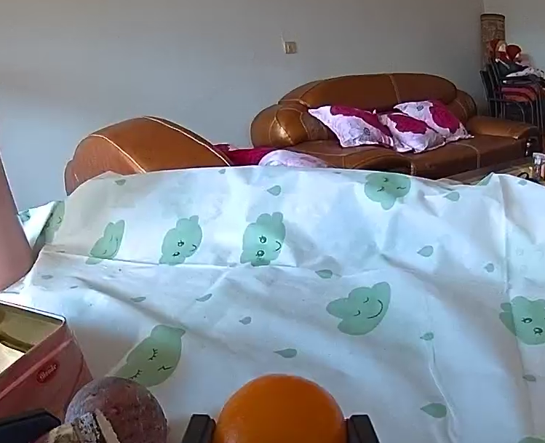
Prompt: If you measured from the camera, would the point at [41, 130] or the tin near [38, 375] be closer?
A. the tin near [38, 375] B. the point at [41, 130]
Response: A. the tin near [38, 375]

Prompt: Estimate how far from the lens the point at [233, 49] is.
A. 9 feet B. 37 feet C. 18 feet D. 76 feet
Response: A. 9 feet

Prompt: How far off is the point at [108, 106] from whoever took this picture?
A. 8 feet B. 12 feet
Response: A. 8 feet

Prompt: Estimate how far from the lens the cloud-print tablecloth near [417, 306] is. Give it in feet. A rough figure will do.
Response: 1 foot

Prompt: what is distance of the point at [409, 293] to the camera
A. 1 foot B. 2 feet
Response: A. 1 foot

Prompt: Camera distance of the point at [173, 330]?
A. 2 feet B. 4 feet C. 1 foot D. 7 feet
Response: C. 1 foot

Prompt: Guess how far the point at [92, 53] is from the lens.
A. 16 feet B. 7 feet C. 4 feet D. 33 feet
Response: B. 7 feet

